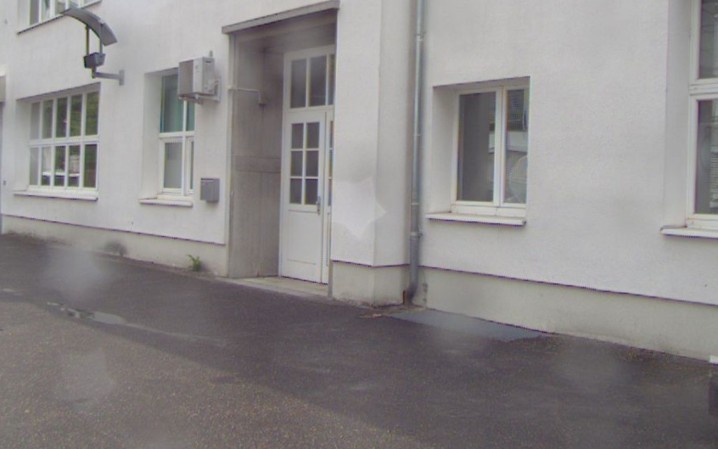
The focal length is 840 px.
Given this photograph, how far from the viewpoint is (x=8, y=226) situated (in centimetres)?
1908

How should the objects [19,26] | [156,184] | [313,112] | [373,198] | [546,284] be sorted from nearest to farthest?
1. [546,284]
2. [373,198]
3. [313,112]
4. [156,184]
5. [19,26]

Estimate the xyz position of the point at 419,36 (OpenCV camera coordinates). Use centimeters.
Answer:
(68, -212, 988)

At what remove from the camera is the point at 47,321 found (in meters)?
17.9

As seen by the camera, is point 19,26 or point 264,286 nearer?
point 264,286

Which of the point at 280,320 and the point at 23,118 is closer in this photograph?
the point at 280,320

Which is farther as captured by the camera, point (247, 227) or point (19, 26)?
point (19, 26)

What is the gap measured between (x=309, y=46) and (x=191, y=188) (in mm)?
2811

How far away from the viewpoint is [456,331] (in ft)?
30.4

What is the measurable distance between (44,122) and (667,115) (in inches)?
641

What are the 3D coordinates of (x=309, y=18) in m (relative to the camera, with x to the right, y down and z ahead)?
(-0.66, -2.56, 10.64)

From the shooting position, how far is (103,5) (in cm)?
1498

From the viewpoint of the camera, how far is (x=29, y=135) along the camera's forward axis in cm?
1891

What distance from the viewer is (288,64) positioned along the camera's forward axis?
1228cm

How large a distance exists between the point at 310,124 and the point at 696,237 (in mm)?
6789

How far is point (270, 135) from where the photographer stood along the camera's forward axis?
486 inches

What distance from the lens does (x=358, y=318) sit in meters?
9.92

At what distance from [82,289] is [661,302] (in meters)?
6.67

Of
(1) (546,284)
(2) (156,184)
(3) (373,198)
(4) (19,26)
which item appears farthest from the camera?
(4) (19,26)

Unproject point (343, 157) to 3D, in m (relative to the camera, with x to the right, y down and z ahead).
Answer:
(-0.22, -0.77, 10.08)

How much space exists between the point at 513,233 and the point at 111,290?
485 centimetres

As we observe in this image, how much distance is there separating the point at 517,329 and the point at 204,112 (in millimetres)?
5877

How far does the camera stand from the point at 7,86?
19.0m
